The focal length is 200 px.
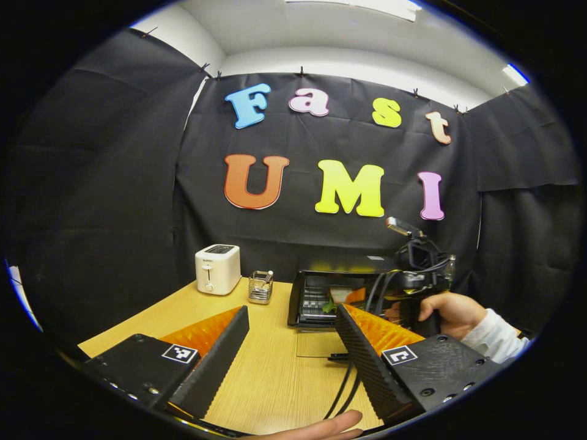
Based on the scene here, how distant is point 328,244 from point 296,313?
0.467 meters

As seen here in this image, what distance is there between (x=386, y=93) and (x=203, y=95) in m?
1.065

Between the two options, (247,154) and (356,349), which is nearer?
(356,349)

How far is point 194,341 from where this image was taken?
0.250 ft

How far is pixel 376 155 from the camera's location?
852 mm

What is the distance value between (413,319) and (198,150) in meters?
1.042

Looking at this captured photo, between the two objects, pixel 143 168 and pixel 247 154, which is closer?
pixel 143 168

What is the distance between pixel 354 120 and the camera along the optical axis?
85.1cm

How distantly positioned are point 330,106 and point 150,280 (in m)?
1.300

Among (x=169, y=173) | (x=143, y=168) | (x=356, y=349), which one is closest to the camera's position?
(x=356, y=349)

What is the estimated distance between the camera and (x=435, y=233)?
813 mm

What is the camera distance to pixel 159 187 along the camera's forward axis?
2.327ft

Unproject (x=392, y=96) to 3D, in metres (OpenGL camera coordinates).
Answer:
(0.593, 0.857, -0.839)

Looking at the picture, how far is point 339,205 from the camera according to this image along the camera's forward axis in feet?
2.790

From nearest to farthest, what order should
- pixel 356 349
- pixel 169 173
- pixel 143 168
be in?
pixel 356 349 < pixel 143 168 < pixel 169 173

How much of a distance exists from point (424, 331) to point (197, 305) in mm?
543

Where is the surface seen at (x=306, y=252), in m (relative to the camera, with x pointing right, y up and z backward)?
(0.054, -0.159, -0.841)

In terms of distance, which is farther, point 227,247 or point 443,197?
point 443,197

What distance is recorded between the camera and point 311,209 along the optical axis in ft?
2.778

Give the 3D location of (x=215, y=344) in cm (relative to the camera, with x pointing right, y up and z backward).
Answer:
(-4.1, -7.3, -7.6)

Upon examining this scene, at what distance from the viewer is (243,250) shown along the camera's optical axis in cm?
84.3

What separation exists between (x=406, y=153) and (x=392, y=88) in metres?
0.546

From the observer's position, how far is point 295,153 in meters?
0.853
